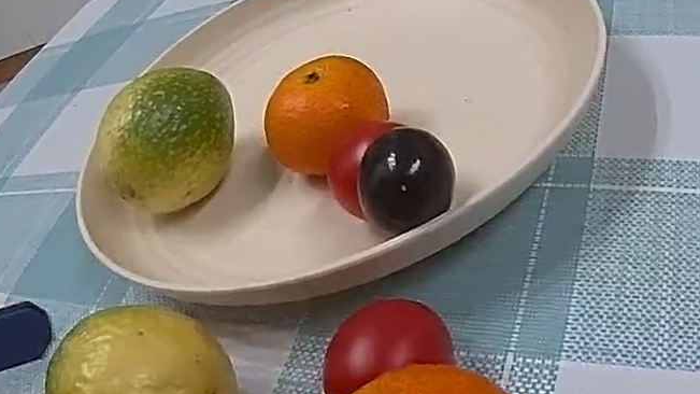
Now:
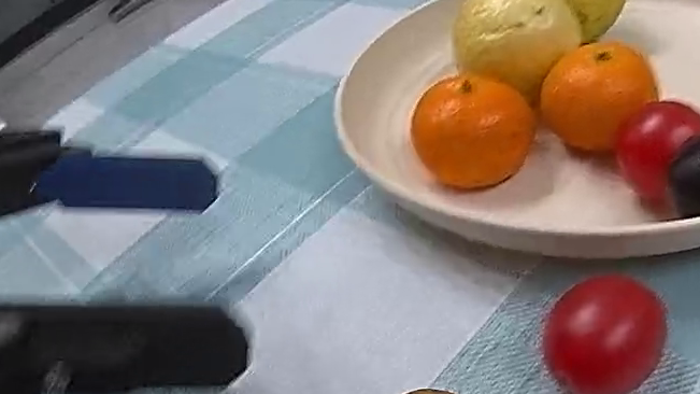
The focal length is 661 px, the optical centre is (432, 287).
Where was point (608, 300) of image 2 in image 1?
[378, 327]
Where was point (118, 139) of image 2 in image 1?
out of view
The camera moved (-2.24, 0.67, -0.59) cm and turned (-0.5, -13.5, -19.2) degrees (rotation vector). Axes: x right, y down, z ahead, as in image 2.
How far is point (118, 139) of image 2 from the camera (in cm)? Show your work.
Match in image 1: out of view, so can't triangulate
Depth ≈ 32.7 cm
